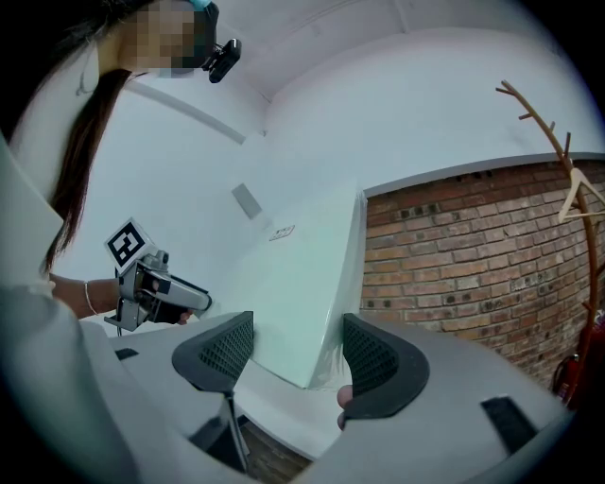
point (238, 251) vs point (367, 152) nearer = point (367, 152)
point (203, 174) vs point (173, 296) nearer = point (173, 296)
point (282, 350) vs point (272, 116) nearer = point (282, 350)
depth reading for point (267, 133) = 113.5 cm
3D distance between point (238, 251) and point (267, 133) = 111.4 cm
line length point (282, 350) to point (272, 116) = 172.3 cm
